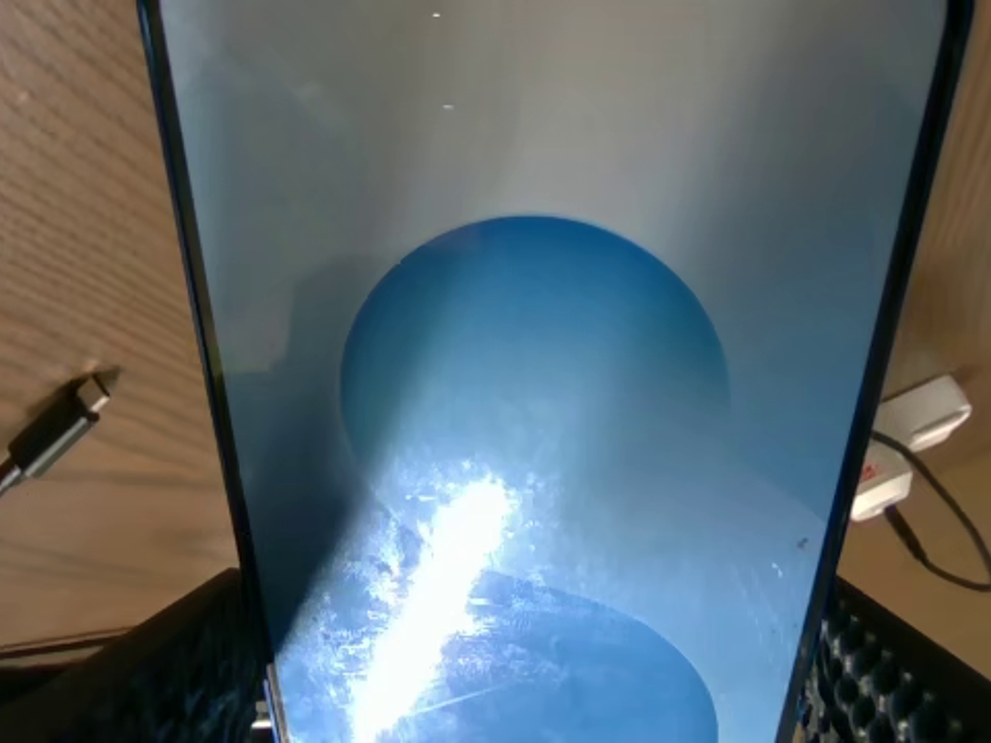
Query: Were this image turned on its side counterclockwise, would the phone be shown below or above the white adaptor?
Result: below
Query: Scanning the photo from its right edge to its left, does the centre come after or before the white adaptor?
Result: after
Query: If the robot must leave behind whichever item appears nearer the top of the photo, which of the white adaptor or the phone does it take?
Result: the white adaptor
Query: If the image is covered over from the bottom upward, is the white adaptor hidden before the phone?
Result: yes
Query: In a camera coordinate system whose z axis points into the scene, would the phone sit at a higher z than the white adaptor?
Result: no
